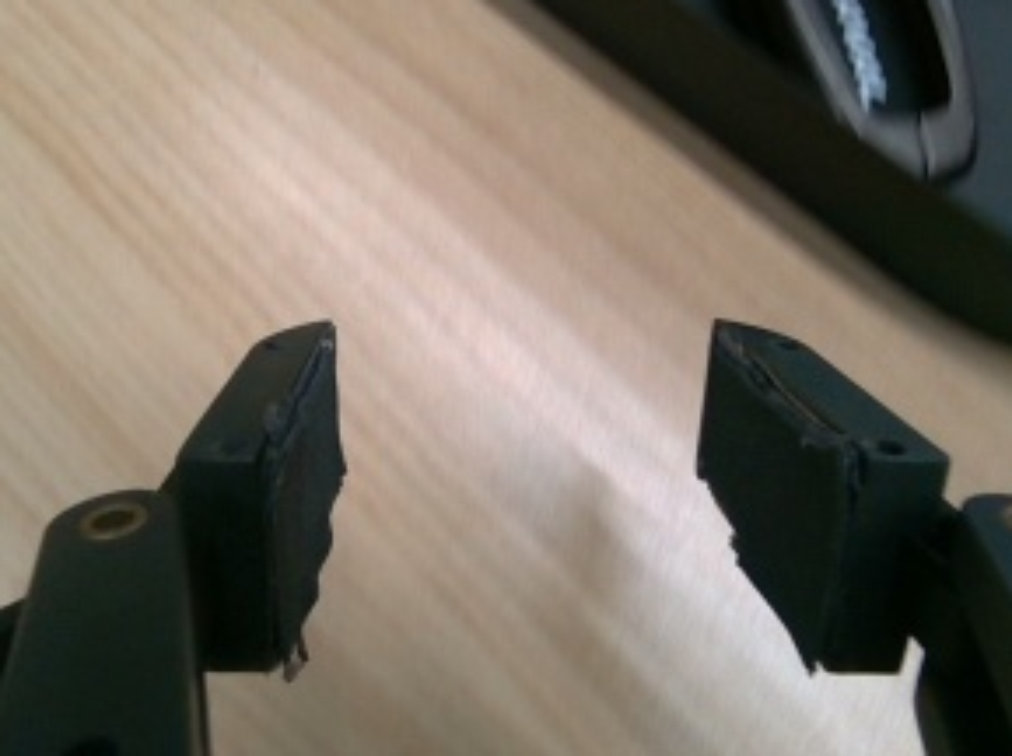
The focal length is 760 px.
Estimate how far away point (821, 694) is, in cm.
13.4
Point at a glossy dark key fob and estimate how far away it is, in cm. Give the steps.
Position in the image: (852, 12)
Edges: (787, 53), (957, 33)
Size in the image = √((957 - 787)² + (53 - 33)²) = 171 px
Physical size ≈ 3.6 cm
Distance from the camera = focal length · physical size / size in the image = 760 · 3.6 / 171 = 16.0 cm
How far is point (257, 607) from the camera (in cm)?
7.2
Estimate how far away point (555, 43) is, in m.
0.182
